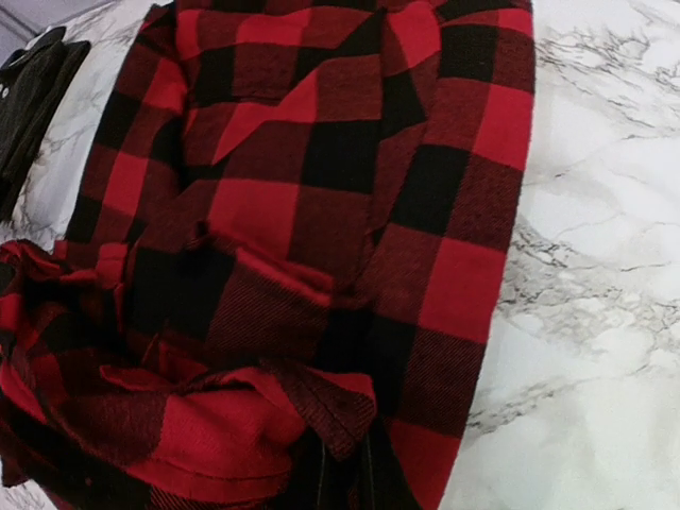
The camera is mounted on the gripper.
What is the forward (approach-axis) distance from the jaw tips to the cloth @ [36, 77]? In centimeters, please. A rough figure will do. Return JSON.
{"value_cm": 26}
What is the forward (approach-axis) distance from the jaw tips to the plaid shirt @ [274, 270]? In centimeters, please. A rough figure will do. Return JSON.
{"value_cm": 5}
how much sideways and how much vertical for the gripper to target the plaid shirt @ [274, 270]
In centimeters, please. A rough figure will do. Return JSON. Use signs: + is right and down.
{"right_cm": -2, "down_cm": -3}
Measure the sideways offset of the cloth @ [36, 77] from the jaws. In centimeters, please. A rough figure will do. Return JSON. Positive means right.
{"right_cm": -31}
